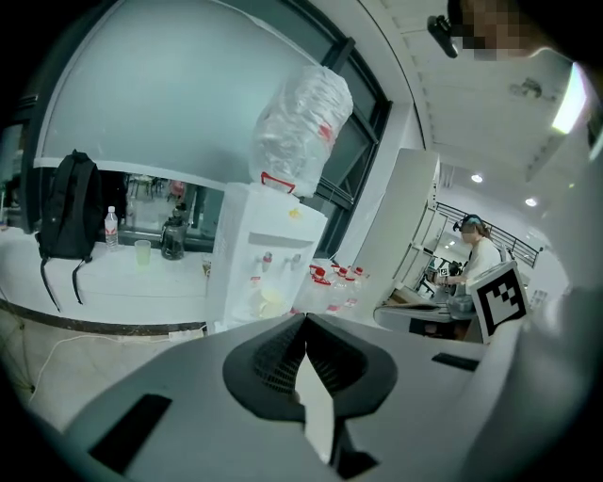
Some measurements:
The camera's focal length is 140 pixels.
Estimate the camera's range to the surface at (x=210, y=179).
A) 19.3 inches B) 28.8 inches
B)
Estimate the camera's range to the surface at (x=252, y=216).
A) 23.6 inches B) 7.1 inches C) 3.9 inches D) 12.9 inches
D)
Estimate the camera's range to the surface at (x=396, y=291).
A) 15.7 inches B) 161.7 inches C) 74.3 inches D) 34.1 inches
C)
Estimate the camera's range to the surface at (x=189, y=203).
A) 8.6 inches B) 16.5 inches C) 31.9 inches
C)
